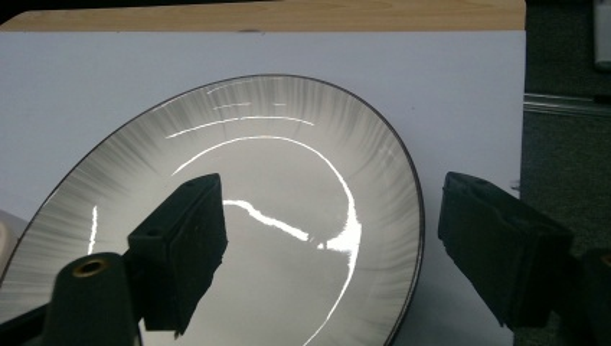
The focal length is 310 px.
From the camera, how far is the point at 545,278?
65 millimetres

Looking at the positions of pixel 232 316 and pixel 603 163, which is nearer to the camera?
pixel 232 316

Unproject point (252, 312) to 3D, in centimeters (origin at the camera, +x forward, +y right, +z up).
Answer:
(13.6, -2.3, -6.1)

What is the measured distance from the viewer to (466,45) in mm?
208

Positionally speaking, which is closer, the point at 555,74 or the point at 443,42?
the point at 443,42

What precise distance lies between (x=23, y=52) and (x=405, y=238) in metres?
0.504

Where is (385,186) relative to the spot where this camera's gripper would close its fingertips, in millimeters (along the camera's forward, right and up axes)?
(34, 29, 0)

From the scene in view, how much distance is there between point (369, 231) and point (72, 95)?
30.6cm

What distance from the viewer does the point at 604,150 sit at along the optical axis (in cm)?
80.4

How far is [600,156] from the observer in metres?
0.798

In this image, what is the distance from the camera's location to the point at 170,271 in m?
0.064

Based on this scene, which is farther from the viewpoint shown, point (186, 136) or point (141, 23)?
point (141, 23)

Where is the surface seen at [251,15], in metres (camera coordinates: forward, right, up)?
(0.344, -0.059, 0.174)

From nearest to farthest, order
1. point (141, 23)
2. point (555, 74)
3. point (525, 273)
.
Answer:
point (525, 273)
point (141, 23)
point (555, 74)

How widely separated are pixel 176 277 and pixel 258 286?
0.083 m

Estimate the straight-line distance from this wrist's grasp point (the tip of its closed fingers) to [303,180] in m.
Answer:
0.060

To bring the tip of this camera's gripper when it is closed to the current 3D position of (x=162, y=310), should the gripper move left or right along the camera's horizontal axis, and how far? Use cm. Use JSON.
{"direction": "left", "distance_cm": 3.9}

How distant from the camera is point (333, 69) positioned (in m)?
0.224

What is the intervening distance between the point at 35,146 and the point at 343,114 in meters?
0.259

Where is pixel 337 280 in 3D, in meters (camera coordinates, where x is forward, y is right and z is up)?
(0.135, 0.014, -0.047)

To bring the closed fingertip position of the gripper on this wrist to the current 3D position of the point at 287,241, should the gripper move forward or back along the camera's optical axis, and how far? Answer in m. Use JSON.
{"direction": "forward", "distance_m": 0.040}

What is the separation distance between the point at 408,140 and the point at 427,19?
0.152 metres

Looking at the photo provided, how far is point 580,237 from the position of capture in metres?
0.695

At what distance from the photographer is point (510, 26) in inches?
9.28

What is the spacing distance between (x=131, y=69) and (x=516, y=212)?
32.8 cm

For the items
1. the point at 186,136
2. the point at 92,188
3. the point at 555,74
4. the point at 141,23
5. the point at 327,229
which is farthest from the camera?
the point at 555,74

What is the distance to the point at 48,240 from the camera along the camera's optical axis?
151 millimetres
